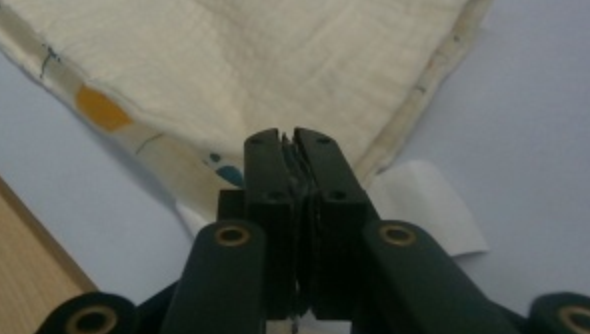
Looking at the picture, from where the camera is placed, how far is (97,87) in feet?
0.566

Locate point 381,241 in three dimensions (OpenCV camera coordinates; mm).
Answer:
(14, 12, 72)

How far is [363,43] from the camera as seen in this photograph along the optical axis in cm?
18.2

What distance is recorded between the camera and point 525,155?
16.9cm

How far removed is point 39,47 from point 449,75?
0.188 meters

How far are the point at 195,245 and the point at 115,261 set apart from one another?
92 mm

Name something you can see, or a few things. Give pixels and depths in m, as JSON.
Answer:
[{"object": "small white label", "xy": [427, 201], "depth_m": 0.155}, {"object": "cloth", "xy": [227, 11], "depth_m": 0.200}]

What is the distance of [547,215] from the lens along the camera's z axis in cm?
15.7

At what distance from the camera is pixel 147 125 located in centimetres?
16.3

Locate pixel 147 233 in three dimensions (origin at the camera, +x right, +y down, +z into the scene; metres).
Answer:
(-0.054, 0.024, 0.154)

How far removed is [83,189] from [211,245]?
0.388ft

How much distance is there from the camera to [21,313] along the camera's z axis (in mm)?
138

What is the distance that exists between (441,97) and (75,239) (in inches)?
6.02

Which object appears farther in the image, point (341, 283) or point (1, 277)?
point (1, 277)

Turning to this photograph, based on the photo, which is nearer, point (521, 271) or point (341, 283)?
point (341, 283)

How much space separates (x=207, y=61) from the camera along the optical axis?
189 mm

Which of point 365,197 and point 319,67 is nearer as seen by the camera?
point 365,197

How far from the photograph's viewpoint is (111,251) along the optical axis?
148mm
